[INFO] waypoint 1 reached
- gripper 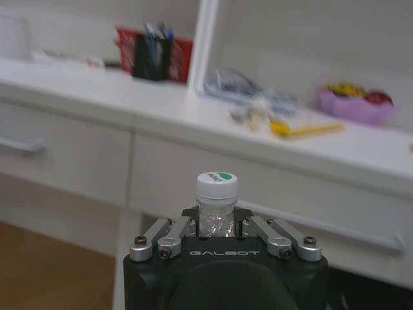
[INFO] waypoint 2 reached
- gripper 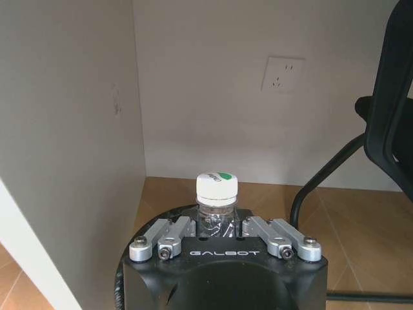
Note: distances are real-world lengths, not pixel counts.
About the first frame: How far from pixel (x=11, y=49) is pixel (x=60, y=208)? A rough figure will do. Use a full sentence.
Pixel (x=11, y=49) lies at a distance from pixel (x=60, y=208) of about 0.71 meters.
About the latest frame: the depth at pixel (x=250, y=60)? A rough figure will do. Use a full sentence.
In camera coordinates, pixel (x=250, y=60) has a depth of 0.58 meters.
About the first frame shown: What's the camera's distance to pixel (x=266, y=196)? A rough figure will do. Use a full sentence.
The z-distance from the camera to pixel (x=266, y=196) is 0.37 meters.
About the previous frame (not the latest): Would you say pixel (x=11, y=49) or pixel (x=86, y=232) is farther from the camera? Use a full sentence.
Of pixel (x=11, y=49) and pixel (x=86, y=232), the more remote from the camera is pixel (x=86, y=232).
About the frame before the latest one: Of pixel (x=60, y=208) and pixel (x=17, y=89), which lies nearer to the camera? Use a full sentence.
Looking at pixel (x=60, y=208) and pixel (x=17, y=89), what sits nearer the lens is pixel (x=17, y=89).
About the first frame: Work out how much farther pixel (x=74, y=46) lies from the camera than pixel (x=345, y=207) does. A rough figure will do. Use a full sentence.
The depth of pixel (x=74, y=46) minus the depth of pixel (x=345, y=207) comes out to 0.61 meters.
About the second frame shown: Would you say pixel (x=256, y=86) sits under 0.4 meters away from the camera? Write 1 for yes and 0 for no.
0
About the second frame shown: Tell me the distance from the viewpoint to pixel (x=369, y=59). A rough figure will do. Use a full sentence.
From where the picture was taken, pixel (x=369, y=59) is about 0.59 meters away.
